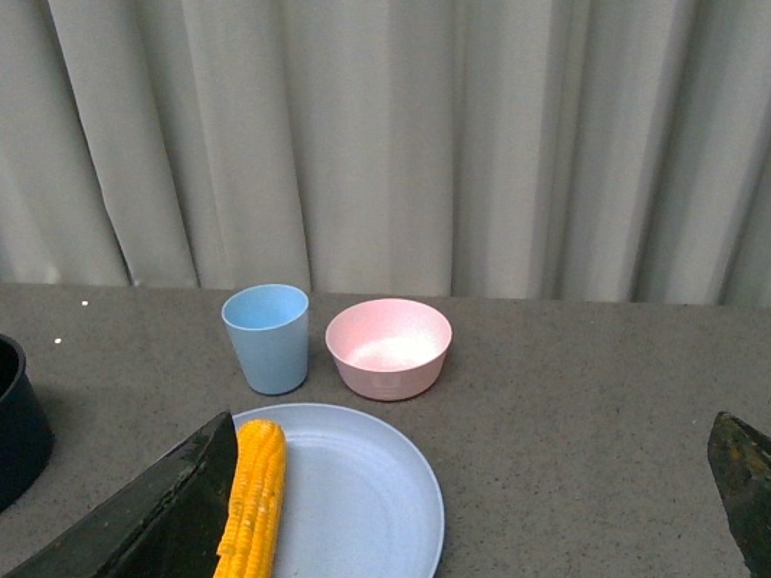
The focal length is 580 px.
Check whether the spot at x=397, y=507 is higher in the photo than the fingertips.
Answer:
no
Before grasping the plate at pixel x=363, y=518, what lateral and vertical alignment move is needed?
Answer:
left 45 millimeters, down 275 millimeters
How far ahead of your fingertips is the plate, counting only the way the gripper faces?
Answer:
roughly 203 millimeters
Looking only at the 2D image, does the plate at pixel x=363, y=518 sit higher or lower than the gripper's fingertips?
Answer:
lower
